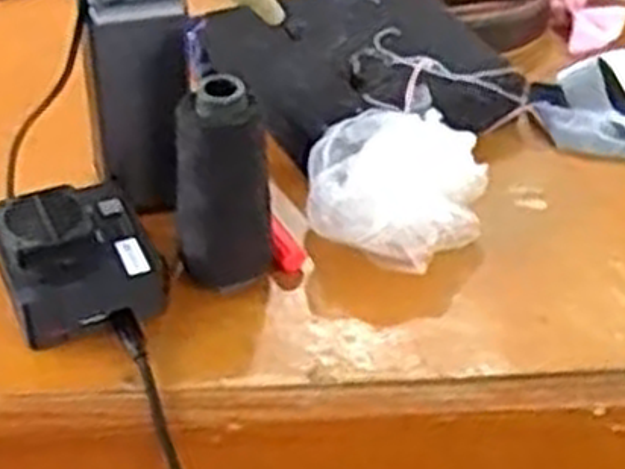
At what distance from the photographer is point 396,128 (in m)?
0.615

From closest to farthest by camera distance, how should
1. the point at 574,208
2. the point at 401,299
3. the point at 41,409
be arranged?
the point at 41,409 < the point at 401,299 < the point at 574,208

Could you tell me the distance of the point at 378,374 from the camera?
548mm

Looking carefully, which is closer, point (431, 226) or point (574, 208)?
point (431, 226)

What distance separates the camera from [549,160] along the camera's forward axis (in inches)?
26.99

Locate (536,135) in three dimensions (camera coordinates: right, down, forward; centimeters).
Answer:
(14.0, -6.1, 70.8)

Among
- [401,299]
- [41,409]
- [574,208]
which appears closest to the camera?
[41,409]

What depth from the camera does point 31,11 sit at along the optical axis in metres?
0.810

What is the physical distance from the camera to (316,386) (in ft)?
1.789

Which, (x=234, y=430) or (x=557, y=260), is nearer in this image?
(x=234, y=430)

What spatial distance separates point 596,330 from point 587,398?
0.040 m

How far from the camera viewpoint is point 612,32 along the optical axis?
79.0 centimetres

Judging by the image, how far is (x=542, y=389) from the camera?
0.551 meters

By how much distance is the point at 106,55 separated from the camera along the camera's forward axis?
0.569m

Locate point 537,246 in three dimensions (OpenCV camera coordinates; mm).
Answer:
(125, 7, 627)

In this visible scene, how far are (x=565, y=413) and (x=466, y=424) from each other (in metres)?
0.049

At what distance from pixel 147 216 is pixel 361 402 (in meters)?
0.172

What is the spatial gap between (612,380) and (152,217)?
0.861ft

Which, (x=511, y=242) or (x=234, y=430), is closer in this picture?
(x=234, y=430)

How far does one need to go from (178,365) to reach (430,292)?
13.7 centimetres

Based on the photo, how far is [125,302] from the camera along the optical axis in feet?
1.831

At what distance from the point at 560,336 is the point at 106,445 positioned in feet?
0.763

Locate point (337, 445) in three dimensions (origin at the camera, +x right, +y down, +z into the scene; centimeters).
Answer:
(1.3, 10.7, 56.9)
